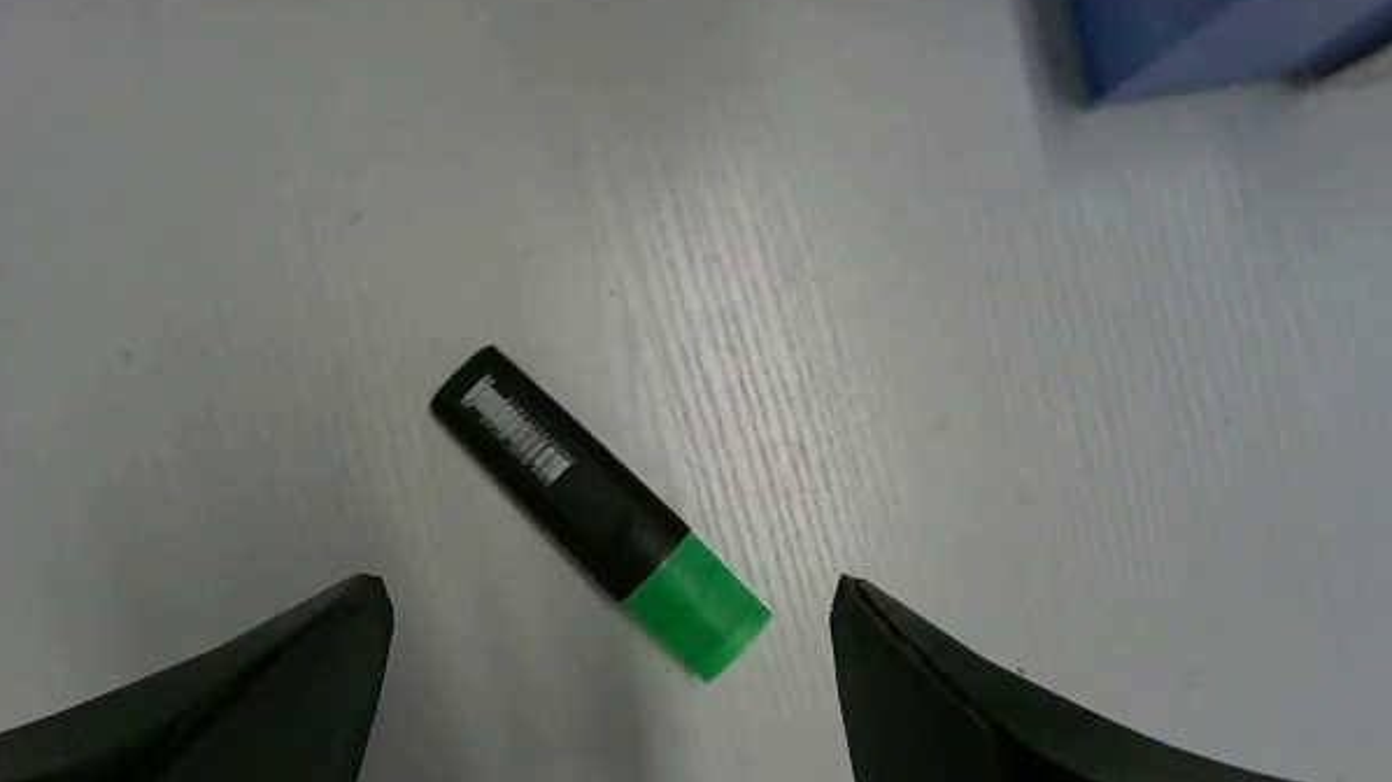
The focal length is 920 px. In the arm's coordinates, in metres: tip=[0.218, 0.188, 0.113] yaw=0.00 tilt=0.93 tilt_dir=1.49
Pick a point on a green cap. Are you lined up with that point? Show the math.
Green cap: at (690, 603)
Spot straight below the gripper: (586, 576)
Gap right in the image ≈ 0.027 m
Gap up in the image ≈ -0.007 m
Image right, in the arm's axes = (cos(yaw), sin(yaw)) = (cos(0.00), sin(0.00)) = (1.000, 0.000)
Image up, in the arm's axes = (-sin(yaw), cos(yaw)) = (0.000, 1.000)
Move = gap right · image right + gap up · image up = 0.027 · (1.000, 0.000) + (-0.007) · (0.000, 1.000) = (0.027, -0.007) m
Goal = tip + move = (0.218, 0.188) + (0.027, -0.007) = (0.245, 0.181) m
Length of the move = √(0.027² + (-0.007)²) = 0.028 m
Lined up (within 0.02 m)? 0.028 ≥ 0.02, so no
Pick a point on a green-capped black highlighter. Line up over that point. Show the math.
Green-capped black highlighter: at (638, 550)
Spot straight below the gripper: (586, 576)
Gap right in the image ≈ 0.014 m
Gap up in the image ≈ 0.007 m
Image right, in the arm's axes = (cos(yaw), sin(yaw)) = (cos(0.00), sin(0.00)) = (1.000, 0.000)
Image up, in the arm's axes = (-sin(yaw), cos(yaw)) = (0.000, 1.000)
Move = gap right · image right + gap up · image up = 0.014 · (1.000, 0.000) + 0.007 · (0.000, 1.000) = (0.014, 0.007) m
Goal = tip + move = (0.218, 0.188) + (0.014, 0.007) = (0.232, 0.195) m
Length of the move = √(0.014² + 0.007²) = 0.016 m
Lined up already (within 0.02 m)? 0.016 < 0.02, so yes
